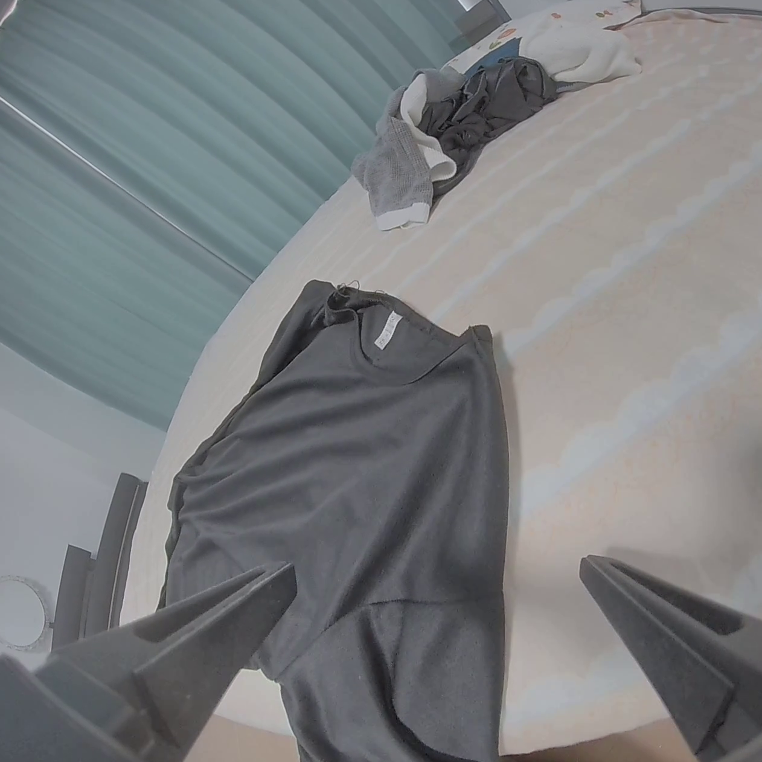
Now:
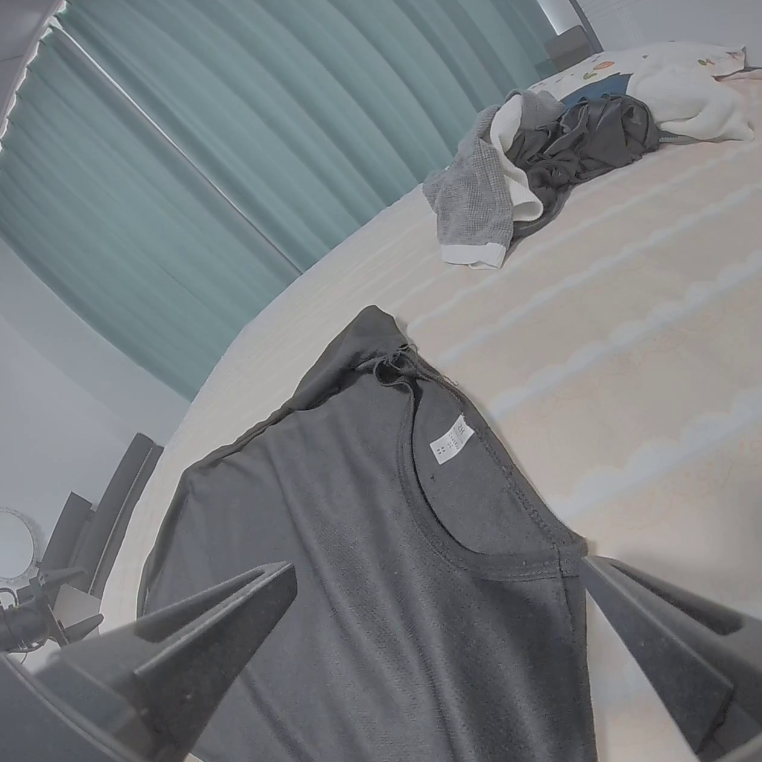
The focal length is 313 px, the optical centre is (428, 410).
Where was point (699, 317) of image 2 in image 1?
[582, 212]
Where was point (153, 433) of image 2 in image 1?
[136, 471]
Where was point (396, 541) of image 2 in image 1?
[366, 440]
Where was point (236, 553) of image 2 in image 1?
[235, 517]
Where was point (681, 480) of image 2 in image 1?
[577, 319]
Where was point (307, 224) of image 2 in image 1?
[251, 232]
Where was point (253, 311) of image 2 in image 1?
[213, 328]
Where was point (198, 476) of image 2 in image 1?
[189, 477]
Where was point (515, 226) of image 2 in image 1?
[435, 185]
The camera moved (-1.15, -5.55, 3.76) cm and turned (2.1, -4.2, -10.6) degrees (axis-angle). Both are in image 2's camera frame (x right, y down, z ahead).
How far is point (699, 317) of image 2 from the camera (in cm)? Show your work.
Match in image 1: (582, 212)
Lens distortion: too large to triangulate
Depth by eye ≈ 14.0 cm
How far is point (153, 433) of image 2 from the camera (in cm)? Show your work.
Match in image 1: (136, 471)
Lens distortion: too large to triangulate
Depth by eye ≈ 194.3 cm
